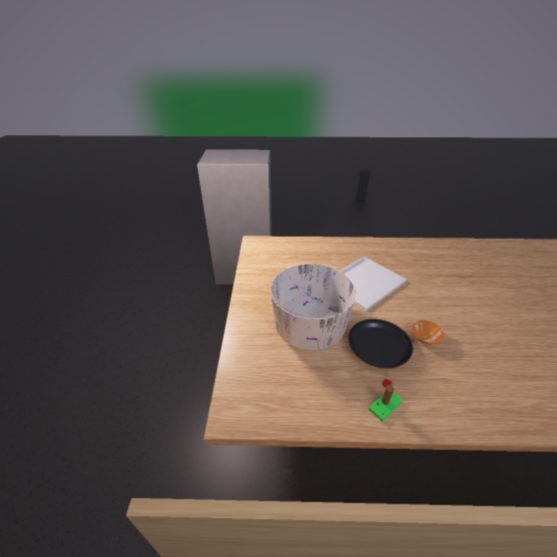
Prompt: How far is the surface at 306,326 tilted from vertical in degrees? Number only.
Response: 4

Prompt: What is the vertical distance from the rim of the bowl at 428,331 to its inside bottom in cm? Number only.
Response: 3.4

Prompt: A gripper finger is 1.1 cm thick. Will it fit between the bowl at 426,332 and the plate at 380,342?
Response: yes

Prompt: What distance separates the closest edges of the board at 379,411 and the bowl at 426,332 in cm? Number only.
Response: 19.7

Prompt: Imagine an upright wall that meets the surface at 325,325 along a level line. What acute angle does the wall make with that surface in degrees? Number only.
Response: 4

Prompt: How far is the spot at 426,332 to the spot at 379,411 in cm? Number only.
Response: 34.3

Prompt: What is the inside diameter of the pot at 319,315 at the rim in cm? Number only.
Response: 25.4

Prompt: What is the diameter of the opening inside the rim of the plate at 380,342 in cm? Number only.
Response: 18.1

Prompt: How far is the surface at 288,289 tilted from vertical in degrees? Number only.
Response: 5

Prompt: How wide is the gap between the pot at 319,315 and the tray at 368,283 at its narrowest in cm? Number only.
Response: 5.9

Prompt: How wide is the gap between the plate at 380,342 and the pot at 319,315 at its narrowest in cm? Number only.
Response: 1.4

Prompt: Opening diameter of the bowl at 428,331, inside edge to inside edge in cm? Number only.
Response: 9.2

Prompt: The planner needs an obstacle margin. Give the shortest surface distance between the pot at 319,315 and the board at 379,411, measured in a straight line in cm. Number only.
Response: 20.3

